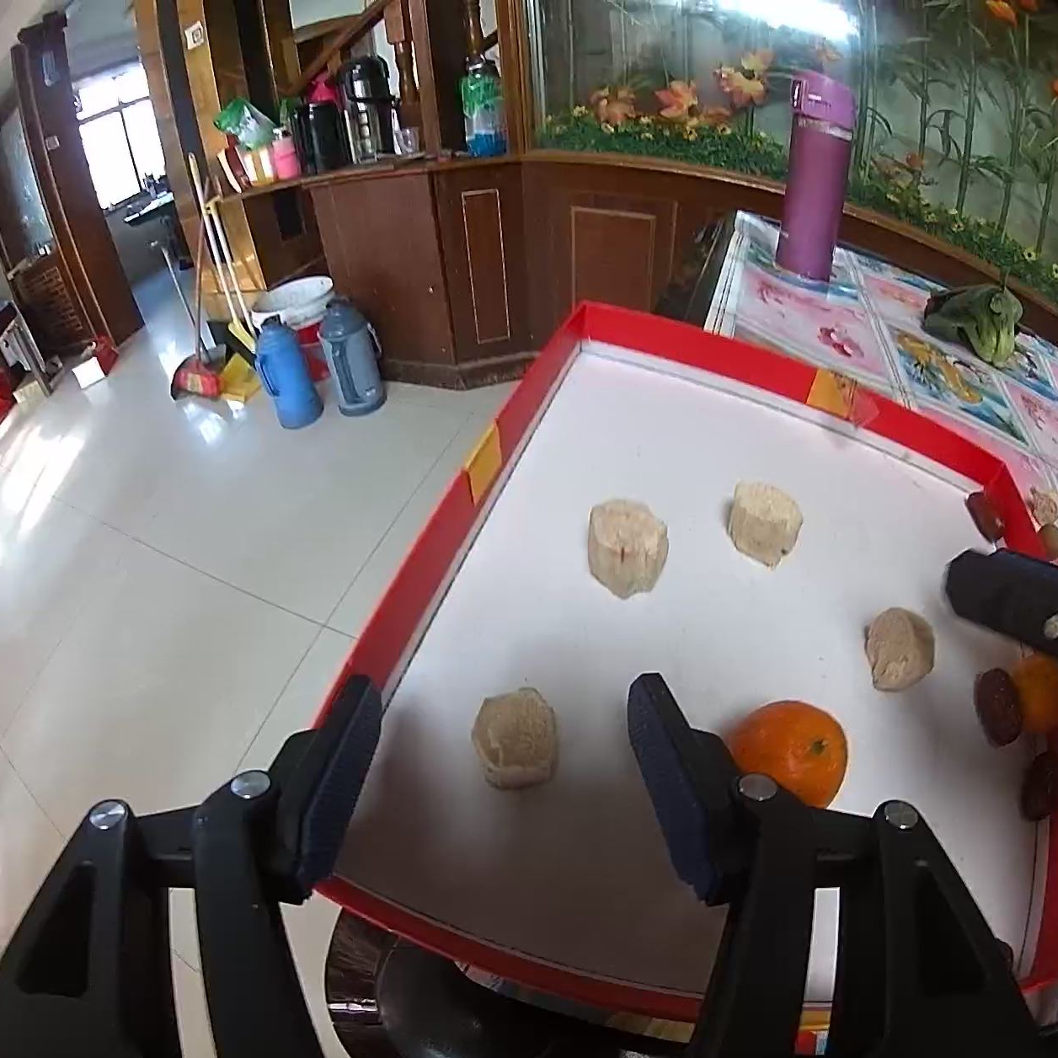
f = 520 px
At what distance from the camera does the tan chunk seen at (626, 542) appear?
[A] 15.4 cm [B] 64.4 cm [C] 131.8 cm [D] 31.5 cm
A
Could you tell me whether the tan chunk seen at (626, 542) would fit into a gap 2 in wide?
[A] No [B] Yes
B
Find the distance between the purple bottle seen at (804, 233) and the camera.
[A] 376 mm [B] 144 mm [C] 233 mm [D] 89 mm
A
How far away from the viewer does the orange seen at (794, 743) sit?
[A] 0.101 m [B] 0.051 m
A
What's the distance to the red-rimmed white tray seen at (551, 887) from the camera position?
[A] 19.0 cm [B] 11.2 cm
B
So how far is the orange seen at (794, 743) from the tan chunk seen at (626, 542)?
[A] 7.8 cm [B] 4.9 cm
A
